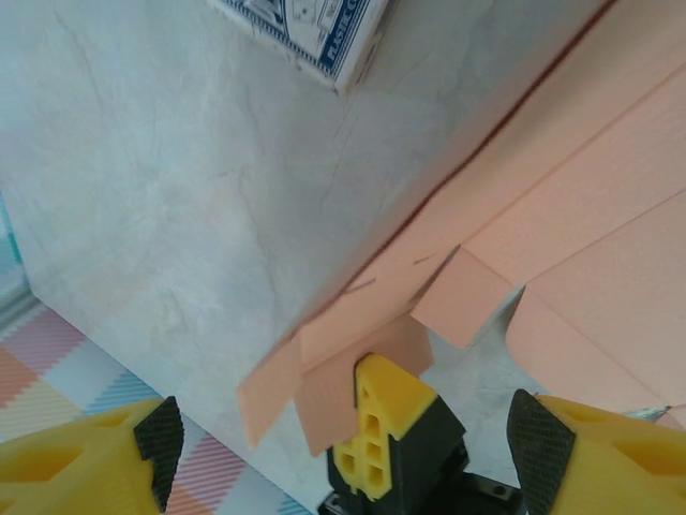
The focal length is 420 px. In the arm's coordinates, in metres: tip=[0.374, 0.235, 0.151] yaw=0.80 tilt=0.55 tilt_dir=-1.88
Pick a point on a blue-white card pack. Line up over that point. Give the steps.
Blue-white card pack: pixel (329, 38)
Spot straight below the gripper: (493, 161)
Gap right in the image ≈ -0.069 m
Gap up in the image ≈ 0.047 m
Image right, in the arm's axes = (cos(yaw), sin(yaw)) = (cos(0.80), sin(0.80)) = (0.697, 0.717)
Image up, in the arm's axes = (-sin(yaw), cos(yaw)) = (-0.717, 0.697)
Move = gap right × image right + gap up × image up = -0.069 × (0.697, 0.717) + 0.047 × (-0.717, 0.697) = (-0.082, -0.017) m
Target = tip + move = (0.374, 0.235) + (-0.082, -0.017) = (0.292, 0.218) m
Length of the move = √((-0.082)² + (-0.017)²) = 0.084 m
Lined up before moving (within 0.02 m)? 0.084 ≥ 0.02, so no
